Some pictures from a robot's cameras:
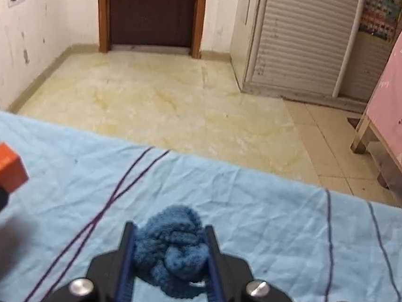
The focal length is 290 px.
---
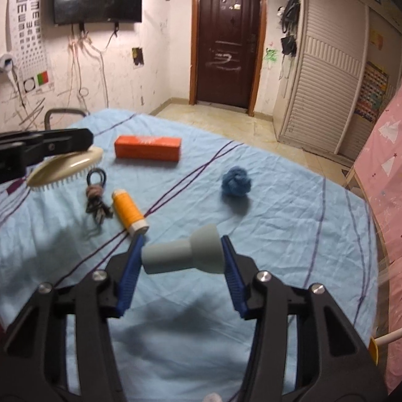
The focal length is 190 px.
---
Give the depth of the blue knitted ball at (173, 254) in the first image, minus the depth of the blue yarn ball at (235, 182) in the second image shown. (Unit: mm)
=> -98
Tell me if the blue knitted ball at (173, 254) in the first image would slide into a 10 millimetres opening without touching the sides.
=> no
